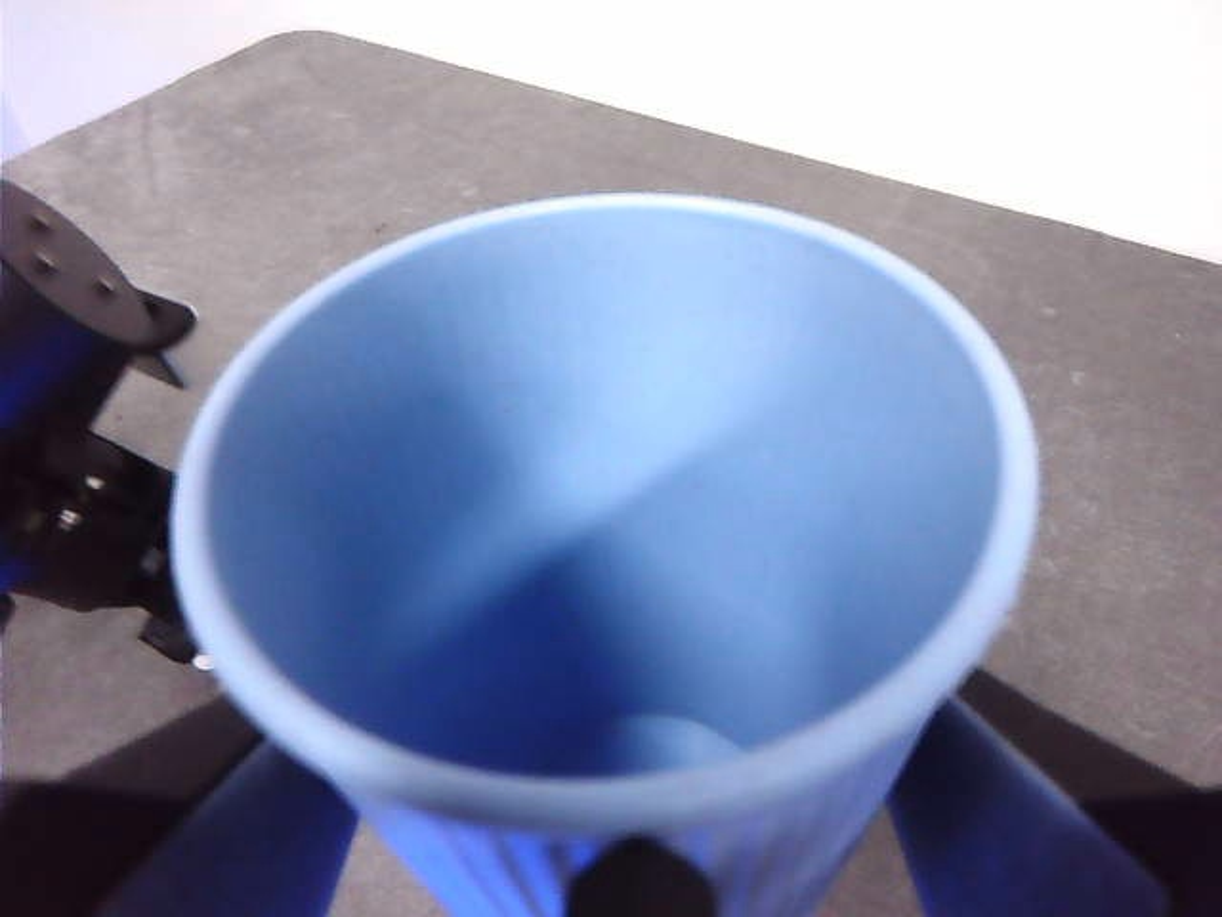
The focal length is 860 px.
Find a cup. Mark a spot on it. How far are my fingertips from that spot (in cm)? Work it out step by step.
Where the fingertips would meet: pixel (625, 621), depth ≈ 13.4 cm
Cup: pixel (604, 520), depth ≈ 13.9 cm
Ahead = object depth - fingertip depth = 13.9 - 13.4 = 0.5 cm
Right of the fingertips ≈ -0.3 cm
Down from the fingertips ≈ -1.5 cm
Straight-line distance = √(ahead² + right² + down²) = √(0.5² + (-0.3)² + (-1.5)²) = 1.6 cm
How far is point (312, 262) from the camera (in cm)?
65.3
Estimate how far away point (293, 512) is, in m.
0.096
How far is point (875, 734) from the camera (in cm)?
6.1
